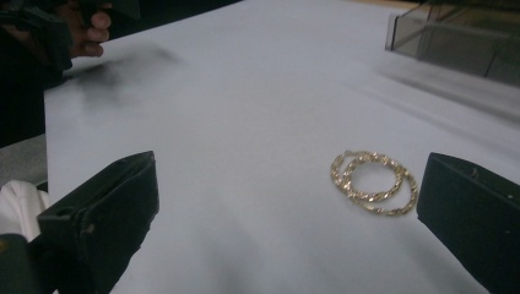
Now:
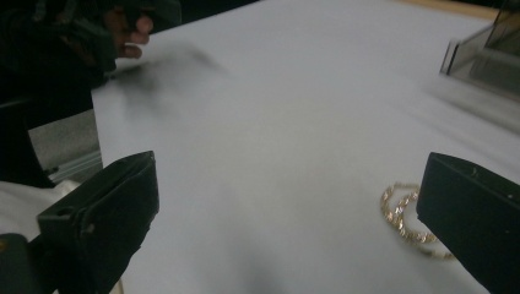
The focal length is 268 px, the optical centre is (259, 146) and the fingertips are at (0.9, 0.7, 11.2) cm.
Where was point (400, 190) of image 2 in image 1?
[349, 157]
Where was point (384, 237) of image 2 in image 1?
[332, 200]
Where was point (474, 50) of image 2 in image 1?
[419, 24]
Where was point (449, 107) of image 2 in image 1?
[399, 84]
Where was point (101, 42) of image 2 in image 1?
[54, 29]
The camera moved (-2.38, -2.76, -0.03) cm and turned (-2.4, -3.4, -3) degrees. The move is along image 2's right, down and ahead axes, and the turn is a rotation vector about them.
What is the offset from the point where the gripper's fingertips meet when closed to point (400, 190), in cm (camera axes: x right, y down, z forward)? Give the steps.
Match in image 1: (349, 157)
Lens distortion: small
With the camera's turn undone = (349, 157) rotated by (2.4, 3.4, 3) degrees = (367, 151)
Parallax in y = 151 - 190 = -39 px
Pixels from centre = 151 - 146 = 5 px
Depth = (focal length * move down - pixels from centre * move ahead) / parallax = (268 * (-2.76) - 5 * (-0.03)) / (-39) = (-739.68 - (-0.15)) / (-39) = -739.53 / (-39) = 19.0 cm
Right of the camera = (x - centre x) * depth / focal length = (400 - 259) * 19.0 / 268 = 10.0 cm
Down from the camera = (y - centre y) * depth / focal length = (190 - 146) * 19.0 / 268 = 3.1 cm
Offset = (right, down, depth) - fingertips = (10.0, 3.1, 19.0) - (0.9, 0.7, 11.2) = (9.1, 2.4, 7.8) cm
Between the fingers? no
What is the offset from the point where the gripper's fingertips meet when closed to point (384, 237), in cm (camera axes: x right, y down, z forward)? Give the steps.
Match in image 1: (332, 200)
Lens distortion: small
With the camera's turn undone = (332, 200) rotated by (2.4, 3.4, 3) degrees = (346, 193)
Parallax in y = 193 - 237 = -44 px
Pixels from centre = 193 - 146 = 47 px
Depth = (focal length * move down - pixels from centre * move ahead) / parallax = (268 * (-2.76) - 47 * (-0.03)) / (-44) = (-739.68 - (-1.41)) / (-44) = -738.27 / (-44) = 16.8 cm
Right of the camera = (x - centre x) * depth / focal length = (384 - 259) * 16.8 / 268 = 7.8 cm
Down from the camera = (y - centre y) * depth / focal length = (237 - 146) * 16.8 / 268 = 5.7 cm
Offset = (right, down, depth) - fingertips = (7.8, 5.7, 16.8) - (0.9, 0.7, 11.2) = (6.9, 5.0, 5.6) cm
Between the fingers? no
